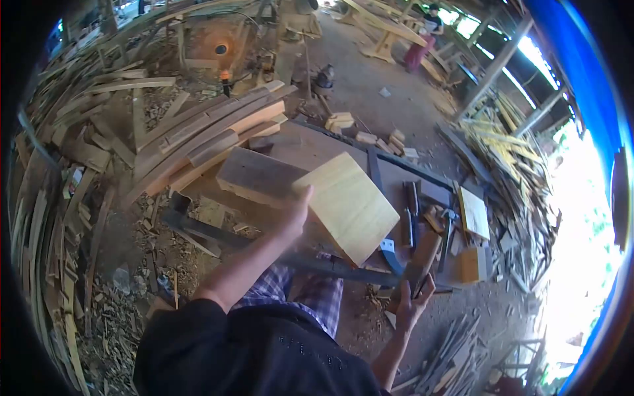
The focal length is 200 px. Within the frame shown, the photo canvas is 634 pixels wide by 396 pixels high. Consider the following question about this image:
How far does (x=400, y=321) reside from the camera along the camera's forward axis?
35.9cm

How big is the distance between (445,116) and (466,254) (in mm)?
2714

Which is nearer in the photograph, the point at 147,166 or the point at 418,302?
the point at 418,302

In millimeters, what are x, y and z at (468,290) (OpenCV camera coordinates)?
(1390, 845, 1334)

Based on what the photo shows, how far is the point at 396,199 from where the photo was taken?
678mm

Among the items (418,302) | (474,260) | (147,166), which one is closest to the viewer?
(418,302)

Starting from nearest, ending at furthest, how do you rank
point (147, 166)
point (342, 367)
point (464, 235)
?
point (342, 367) → point (147, 166) → point (464, 235)

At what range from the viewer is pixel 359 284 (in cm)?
120.9

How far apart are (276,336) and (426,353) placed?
5.071 feet

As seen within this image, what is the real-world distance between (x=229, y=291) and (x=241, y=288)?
2.6cm

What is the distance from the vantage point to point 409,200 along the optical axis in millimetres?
686

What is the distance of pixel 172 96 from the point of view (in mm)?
1334

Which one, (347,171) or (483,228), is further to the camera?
(483,228)

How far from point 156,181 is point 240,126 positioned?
1.039ft

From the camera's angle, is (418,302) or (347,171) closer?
(418,302)

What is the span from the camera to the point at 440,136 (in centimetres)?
216.4

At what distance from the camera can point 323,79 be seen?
5.370ft

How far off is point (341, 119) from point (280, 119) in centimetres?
106.0

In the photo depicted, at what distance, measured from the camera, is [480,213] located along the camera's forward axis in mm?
762

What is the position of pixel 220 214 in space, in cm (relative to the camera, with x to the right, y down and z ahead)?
(-59.2, 9.4, 113.9)

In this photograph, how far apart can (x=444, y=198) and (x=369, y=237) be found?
48.4 cm

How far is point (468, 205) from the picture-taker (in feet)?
2.40

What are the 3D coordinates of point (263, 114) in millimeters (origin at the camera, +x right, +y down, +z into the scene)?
(-183, -287, 637)
